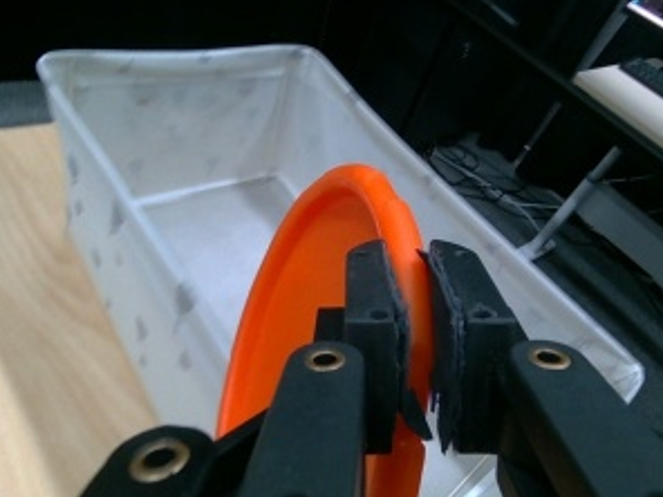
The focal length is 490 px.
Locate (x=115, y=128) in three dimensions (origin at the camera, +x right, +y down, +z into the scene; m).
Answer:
(-0.211, -0.118, 0.492)

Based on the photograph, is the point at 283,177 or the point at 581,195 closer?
the point at 283,177

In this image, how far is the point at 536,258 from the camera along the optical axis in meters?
1.82

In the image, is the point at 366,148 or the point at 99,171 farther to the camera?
the point at 366,148

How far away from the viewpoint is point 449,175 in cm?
202.0

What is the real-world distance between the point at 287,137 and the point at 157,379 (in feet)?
1.14

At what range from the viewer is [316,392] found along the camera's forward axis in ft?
0.21

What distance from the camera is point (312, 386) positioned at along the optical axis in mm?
66

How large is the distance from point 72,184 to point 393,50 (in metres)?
1.51

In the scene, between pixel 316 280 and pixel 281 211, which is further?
pixel 281 211

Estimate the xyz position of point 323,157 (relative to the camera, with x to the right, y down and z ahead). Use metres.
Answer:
(-0.008, -0.110, 0.593)

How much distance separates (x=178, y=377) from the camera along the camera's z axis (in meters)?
0.34

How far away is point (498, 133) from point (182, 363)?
212.4 centimetres

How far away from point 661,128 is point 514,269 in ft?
2.99

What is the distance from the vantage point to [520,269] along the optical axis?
41.7cm

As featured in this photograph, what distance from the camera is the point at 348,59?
1.89 meters

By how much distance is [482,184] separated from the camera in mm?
2043

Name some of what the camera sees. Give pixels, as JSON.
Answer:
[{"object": "orange plate", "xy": [301, 314]}]
